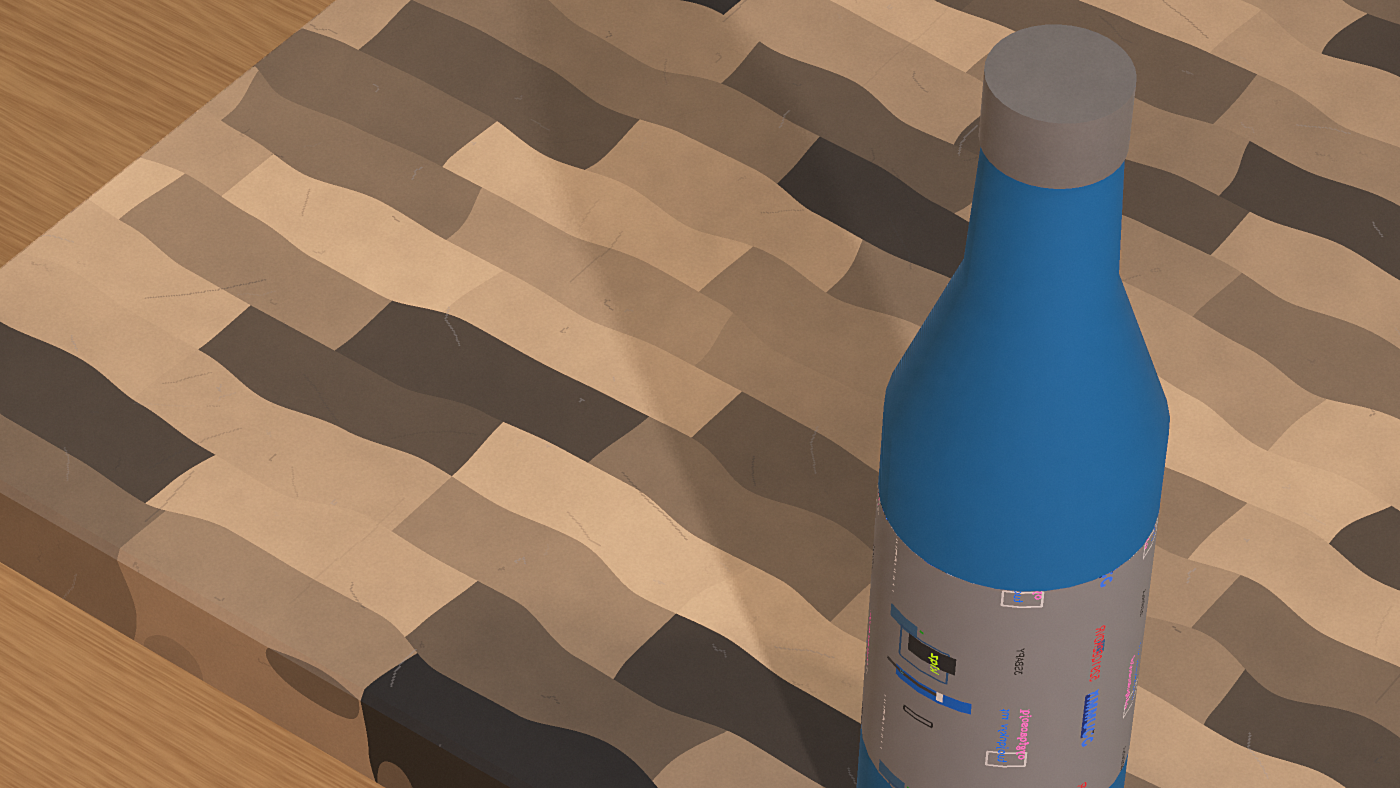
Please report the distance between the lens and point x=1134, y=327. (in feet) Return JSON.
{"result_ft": 3.4}
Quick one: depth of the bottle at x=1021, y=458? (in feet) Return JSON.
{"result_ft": 3.4}
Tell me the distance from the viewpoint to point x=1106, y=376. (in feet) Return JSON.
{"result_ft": 3.3}
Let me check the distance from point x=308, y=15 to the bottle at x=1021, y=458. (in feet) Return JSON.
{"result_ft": 4.4}
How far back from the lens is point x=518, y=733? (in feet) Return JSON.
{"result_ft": 3.8}
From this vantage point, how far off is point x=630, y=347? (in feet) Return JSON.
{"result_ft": 4.1}
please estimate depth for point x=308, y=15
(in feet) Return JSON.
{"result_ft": 7.6}
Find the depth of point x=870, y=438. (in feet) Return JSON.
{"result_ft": 4.1}
